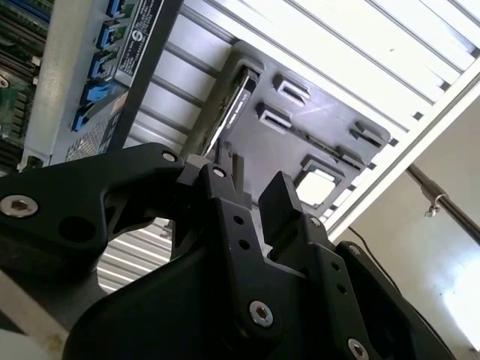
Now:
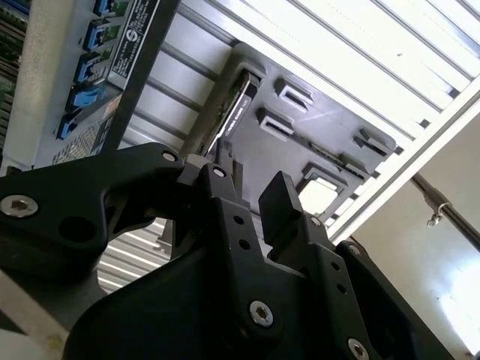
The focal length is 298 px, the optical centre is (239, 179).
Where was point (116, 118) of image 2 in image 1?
[123, 115]
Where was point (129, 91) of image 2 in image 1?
[135, 89]
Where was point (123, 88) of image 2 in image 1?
[129, 86]
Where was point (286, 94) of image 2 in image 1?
[283, 89]
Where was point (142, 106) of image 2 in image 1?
[148, 103]
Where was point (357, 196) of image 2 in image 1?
[354, 187]
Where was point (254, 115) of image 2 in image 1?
[254, 109]
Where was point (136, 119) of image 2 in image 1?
[142, 116]
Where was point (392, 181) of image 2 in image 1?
[388, 172]
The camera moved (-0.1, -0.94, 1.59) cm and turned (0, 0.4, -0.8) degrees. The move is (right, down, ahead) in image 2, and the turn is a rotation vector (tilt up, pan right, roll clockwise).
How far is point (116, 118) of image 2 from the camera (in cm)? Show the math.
Match in image 1: (123, 115)
Lens distortion: small
Without the rotation = (123, 115) rotated by (0, -0.4, 0.8) degrees = (122, 113)
Disparity in x = 122 - 116 = 6 px, too small to triangulate
Estimated depth ≈ 31.7 cm
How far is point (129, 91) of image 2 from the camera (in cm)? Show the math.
Match in image 1: (135, 89)
Lens distortion: small
Without the rotation = (135, 89) rotated by (0, -0.4, 0.8) degrees = (134, 87)
Disparity in x = 134 - 129 = 5 px, too small to triangulate
Estimated depth ≈ 30.3 cm
